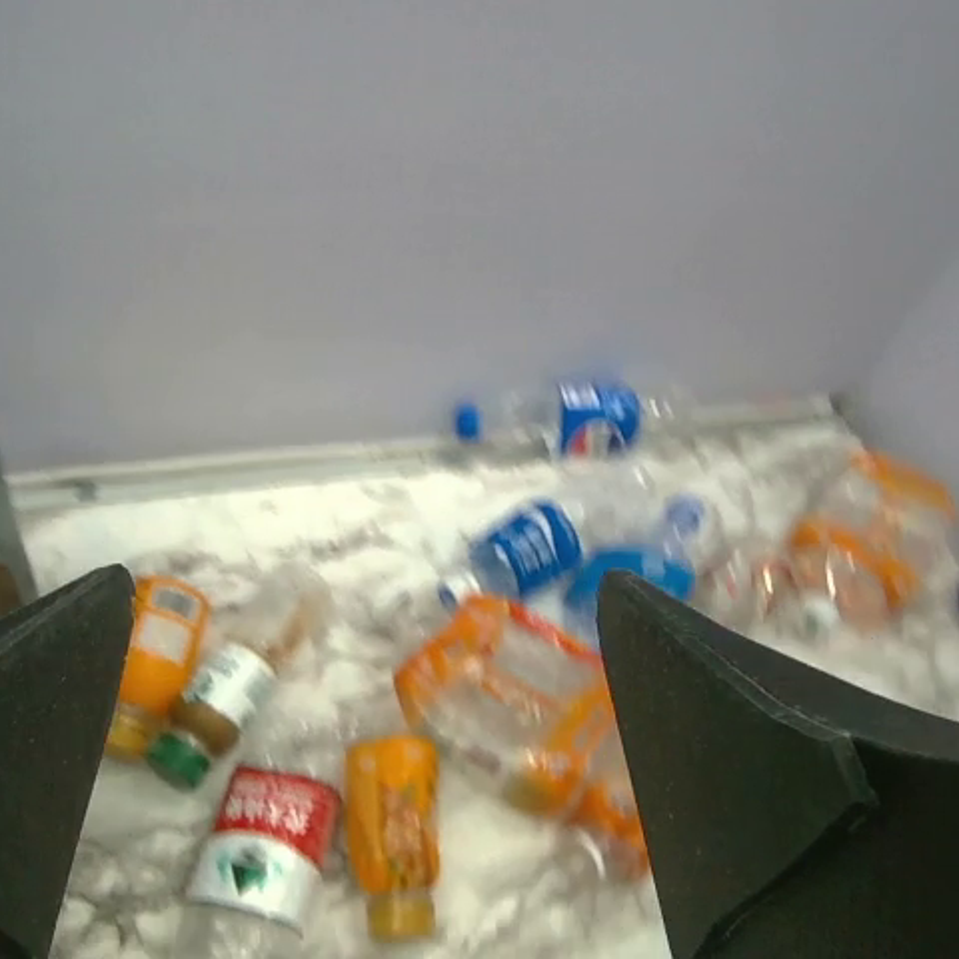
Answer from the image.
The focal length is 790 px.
[request] teleop here, will the blue label at <598, 414> fit between the pads at 0.039 m open? Answer in JSON.
[reply] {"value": false}
